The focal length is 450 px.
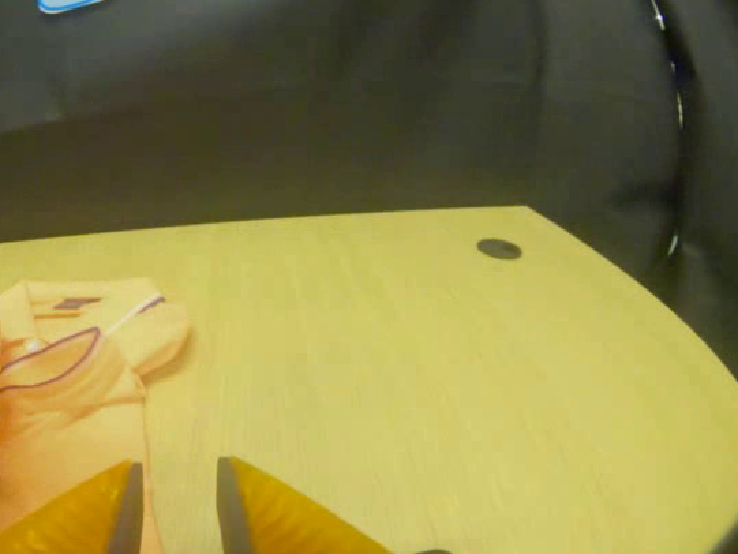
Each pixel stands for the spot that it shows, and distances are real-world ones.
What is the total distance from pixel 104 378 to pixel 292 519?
0.583 ft

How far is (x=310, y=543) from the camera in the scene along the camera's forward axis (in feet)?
0.30

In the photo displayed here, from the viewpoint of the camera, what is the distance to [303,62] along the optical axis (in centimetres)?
47.0

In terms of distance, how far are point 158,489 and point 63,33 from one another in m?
0.58

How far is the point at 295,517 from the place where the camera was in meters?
0.10

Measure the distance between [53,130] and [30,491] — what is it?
500 millimetres

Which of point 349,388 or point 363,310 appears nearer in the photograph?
point 349,388

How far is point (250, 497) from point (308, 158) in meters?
0.49

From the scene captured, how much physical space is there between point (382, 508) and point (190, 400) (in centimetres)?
14.8

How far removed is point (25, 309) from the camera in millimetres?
306

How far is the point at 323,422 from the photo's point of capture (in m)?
0.26

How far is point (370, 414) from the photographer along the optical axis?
26.7cm

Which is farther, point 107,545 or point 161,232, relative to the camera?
point 161,232

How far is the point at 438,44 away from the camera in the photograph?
19.41 inches

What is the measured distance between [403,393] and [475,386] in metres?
0.06

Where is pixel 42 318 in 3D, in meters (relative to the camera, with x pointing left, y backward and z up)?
(0.286, -0.308, -0.045)

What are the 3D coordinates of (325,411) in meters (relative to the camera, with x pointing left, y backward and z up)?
(0.023, -0.266, -0.095)

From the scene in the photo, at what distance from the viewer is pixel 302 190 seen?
1.811 feet

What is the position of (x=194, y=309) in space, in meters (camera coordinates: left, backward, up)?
(0.150, -0.356, -0.032)

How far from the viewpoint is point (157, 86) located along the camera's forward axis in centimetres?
43.9

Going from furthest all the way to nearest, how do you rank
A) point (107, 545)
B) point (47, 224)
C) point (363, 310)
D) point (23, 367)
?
point (47, 224) → point (363, 310) → point (23, 367) → point (107, 545)

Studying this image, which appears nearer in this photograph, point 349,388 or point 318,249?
point 349,388

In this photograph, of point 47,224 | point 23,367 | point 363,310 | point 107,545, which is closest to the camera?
point 107,545
